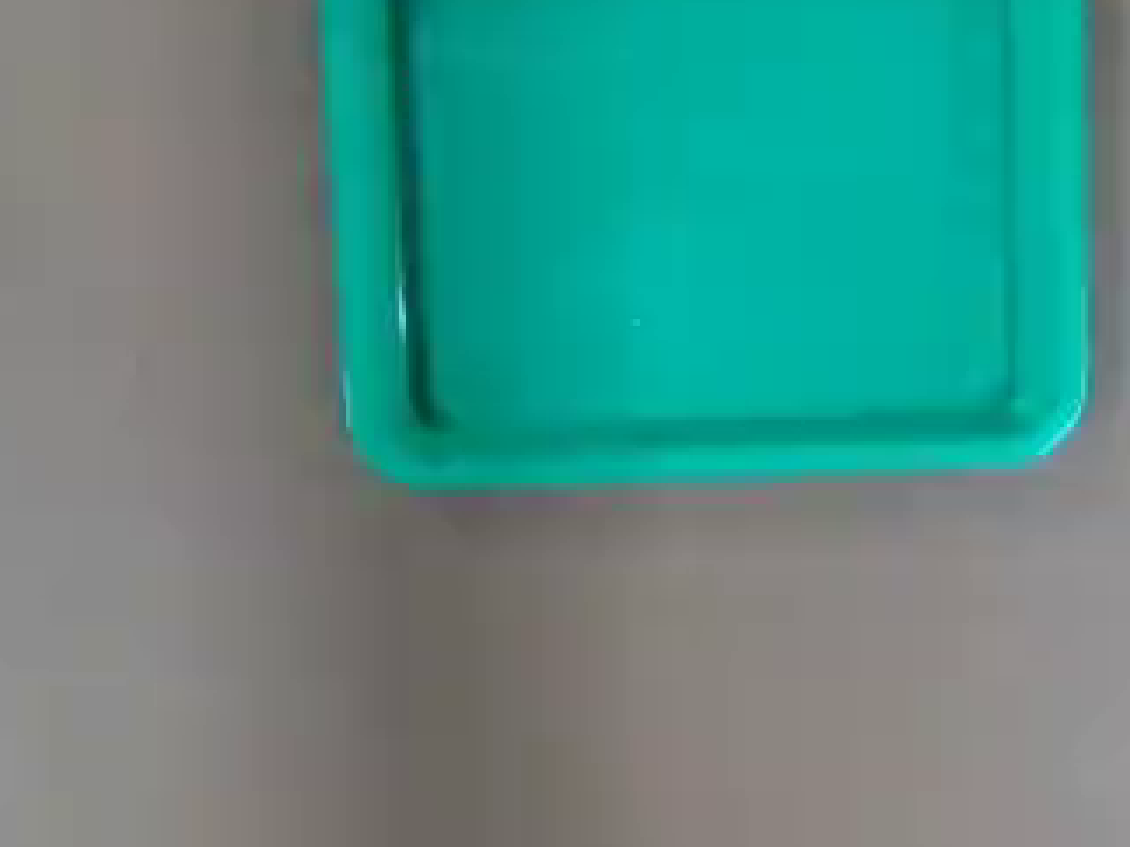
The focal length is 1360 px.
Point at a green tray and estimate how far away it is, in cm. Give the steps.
Position in the image: (704, 169)
Opposite edges: (334, 193), (1093, 159)
Size in the image = √((1093 - 334)² + (193 - 159)²) = 760 px
Physical size ≈ 33.7 cm
Distance from the camera = focal length × physical size / size in the image = 1360 × 33.7 / 760 = 60.3 cm
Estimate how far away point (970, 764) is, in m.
0.646
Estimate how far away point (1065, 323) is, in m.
0.604
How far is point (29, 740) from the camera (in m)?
0.658
